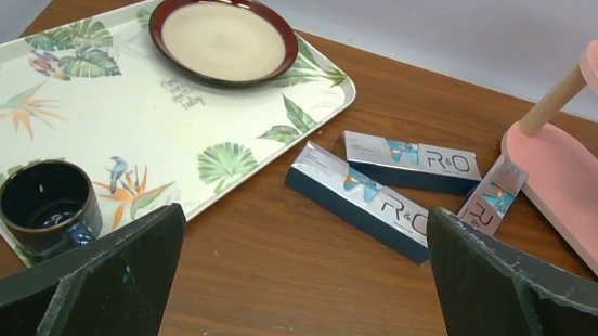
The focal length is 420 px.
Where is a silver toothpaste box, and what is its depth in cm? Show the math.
Location: (389, 217)
Endpoints: (352, 224), (376, 183)
Apparent span = sqrt((376 - 352)**2 + (224 - 183)**2) = 48 px
Real span ~ 5.5 cm
Depth = focal length * real span / apparent span = 420 * 5.5 / 48 = 48.1 cm
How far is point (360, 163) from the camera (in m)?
0.506
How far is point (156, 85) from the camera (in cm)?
52.2
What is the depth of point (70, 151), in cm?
43.7
